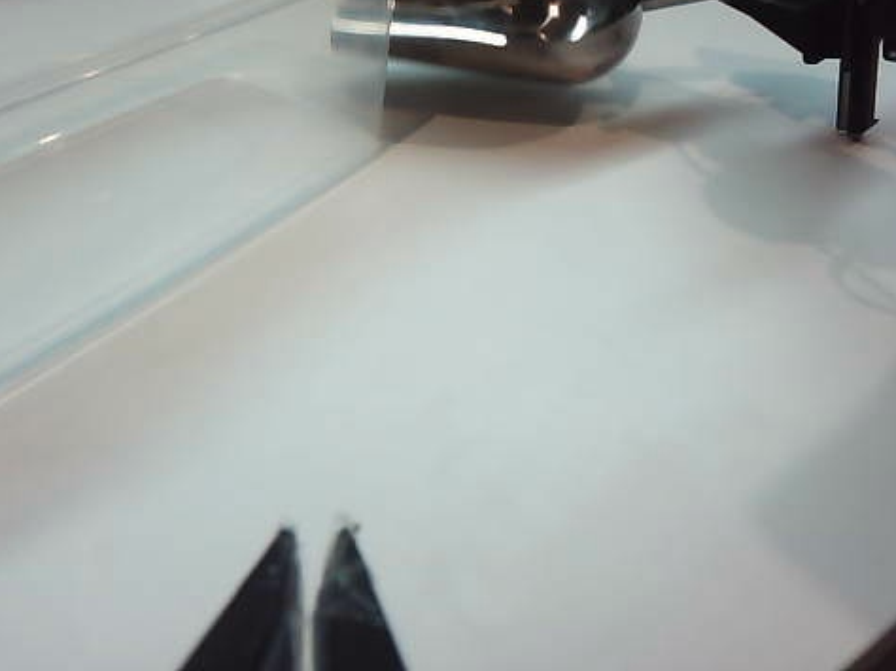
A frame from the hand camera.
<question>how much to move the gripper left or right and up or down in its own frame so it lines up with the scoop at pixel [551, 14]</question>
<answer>Aligning the claw with the scoop at pixel [551, 14] in the gripper's own frame takes 7.9 centimetres to the right and 3.7 centimetres down.</answer>
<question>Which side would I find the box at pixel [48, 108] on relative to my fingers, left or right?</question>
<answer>From what I can see, left.</answer>
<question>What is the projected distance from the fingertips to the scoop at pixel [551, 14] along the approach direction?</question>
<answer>35.4 centimetres or so.</answer>
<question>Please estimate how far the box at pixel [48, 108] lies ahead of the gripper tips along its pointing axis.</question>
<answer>17.9 centimetres in the pointing direction.</answer>
